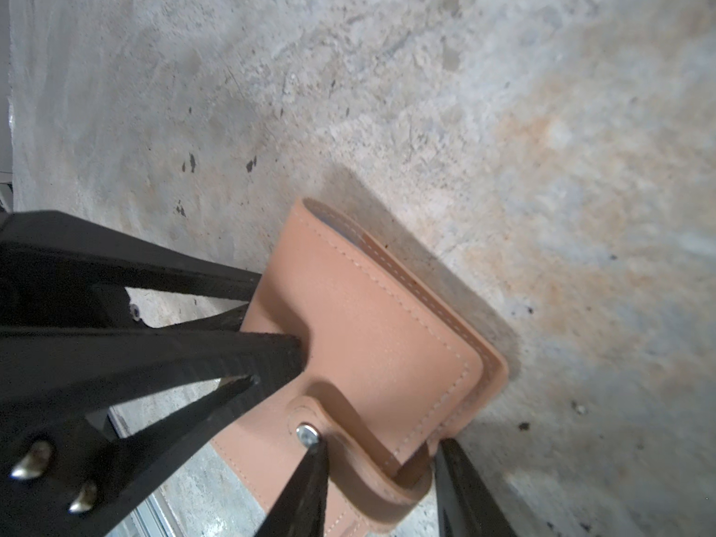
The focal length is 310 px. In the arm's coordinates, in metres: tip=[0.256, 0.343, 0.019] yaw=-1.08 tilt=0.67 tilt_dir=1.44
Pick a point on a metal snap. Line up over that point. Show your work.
Metal snap: pixel (307, 433)
Spot straight below the gripper: (378, 459)
Offset right in the picture ≈ -0.020 m
Offset up in the picture ≈ 0.006 m
Picture right, in the arm's axes = (cos(yaw), sin(yaw)) = (cos(-1.08), sin(-1.08)) = (0.471, -0.882)
Picture up, in the arm's axes = (-sin(yaw), cos(yaw)) = (0.882, 0.471)
Move = offset right · picture right + offset up · picture up = -0.020 · (0.471, -0.882) + 0.006 · (0.882, 0.471) = (-0.004, 0.020) m
New position = tip + move = (0.256, 0.343) + (-0.004, 0.020) = (0.252, 0.363) m
Length of the move = √((-0.004)² + 0.020²) = 0.02040 m
Lined up already (within 0.02 m)? 0.02040 ≥ 0.02, so no
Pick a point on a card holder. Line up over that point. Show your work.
Card holder: pixel (375, 336)
Spot straight below the gripper: (378, 459)
Offset right in the picture ≈ 0.000 m
Offset up in the picture ≈ 0.035 m
Picture right, in the arm's axes = (cos(yaw), sin(yaw)) = (cos(-1.08), sin(-1.08)) = (0.471, -0.882)
Picture up, in the arm's axes = (-sin(yaw), cos(yaw)) = (0.882, 0.471)
Move = offset right · picture right + offset up · picture up = 0.000 · (0.471, -0.882) + 0.035 · (0.882, 0.471) = (0.031, 0.016) m
New position = tip + move = (0.256, 0.343) + (0.031, 0.016) = (0.287, 0.359) m
Length of the move = √(0.031² + 0.016²) = 0.035 m
Lined up already (within 0.02 m)? 0.035 ≥ 0.02, so no
